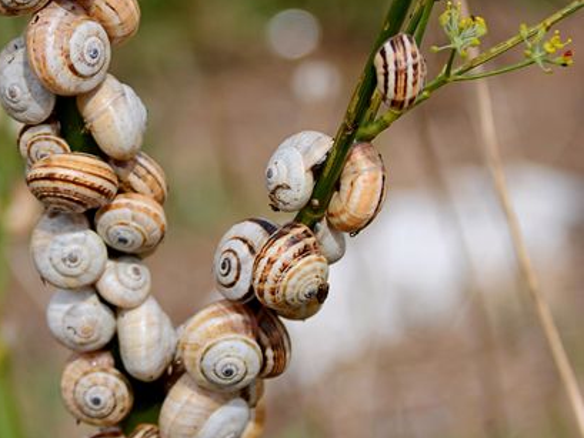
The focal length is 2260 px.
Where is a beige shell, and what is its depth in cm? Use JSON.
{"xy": [292, 273], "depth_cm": 31.8}
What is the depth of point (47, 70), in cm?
32.4
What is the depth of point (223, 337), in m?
0.327
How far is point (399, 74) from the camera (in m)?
0.310
